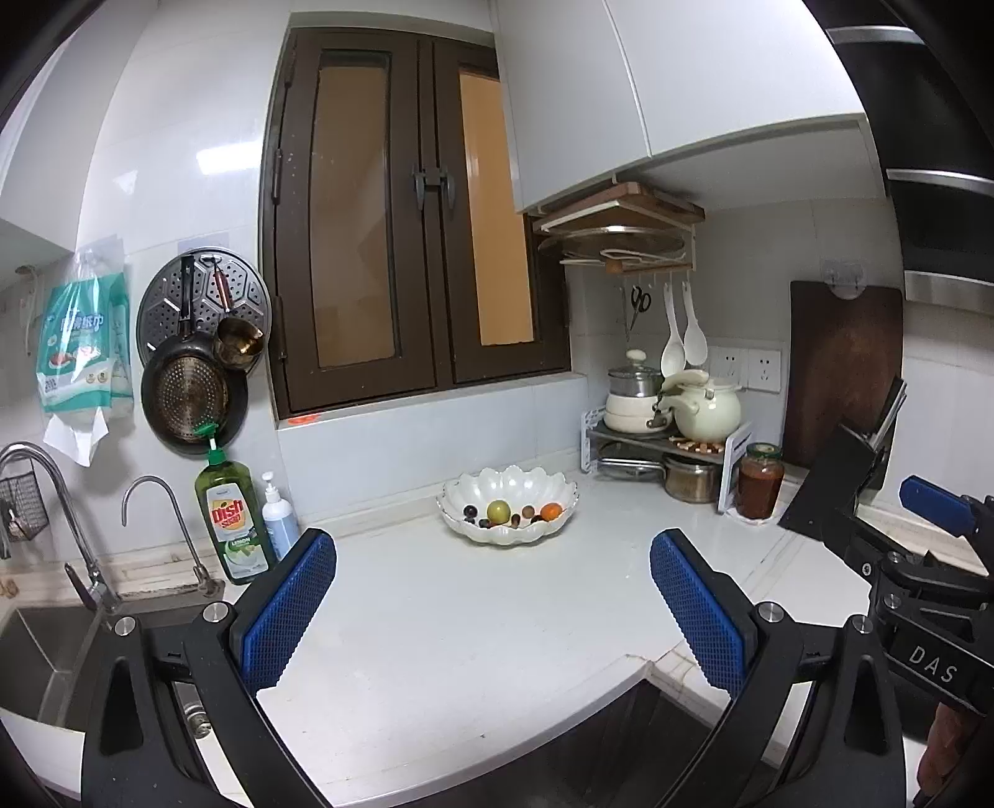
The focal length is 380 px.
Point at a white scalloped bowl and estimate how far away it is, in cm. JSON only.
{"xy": [515, 486], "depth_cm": 86.4}
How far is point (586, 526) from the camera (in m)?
0.73
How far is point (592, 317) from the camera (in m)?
0.98
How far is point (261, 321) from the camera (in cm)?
59.6
